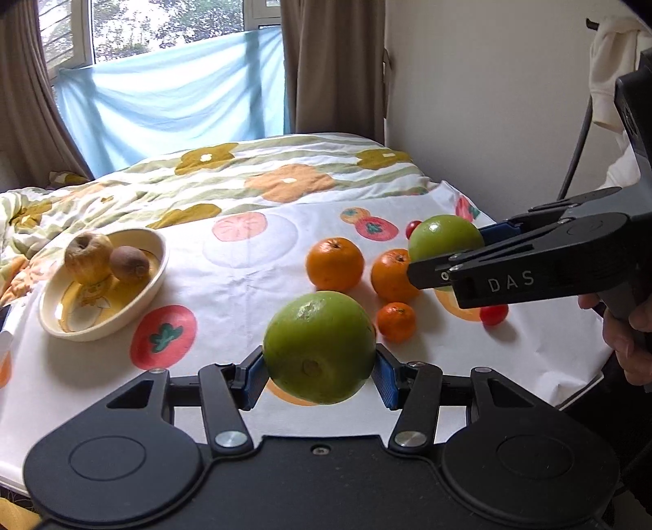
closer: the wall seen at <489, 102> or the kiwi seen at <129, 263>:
kiwi
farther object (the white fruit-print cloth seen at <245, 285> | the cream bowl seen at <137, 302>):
white fruit-print cloth
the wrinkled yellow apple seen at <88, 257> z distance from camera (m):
0.29
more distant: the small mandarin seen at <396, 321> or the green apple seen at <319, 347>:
small mandarin
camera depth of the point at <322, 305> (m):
0.12
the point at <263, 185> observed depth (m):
0.92
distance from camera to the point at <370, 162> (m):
1.05
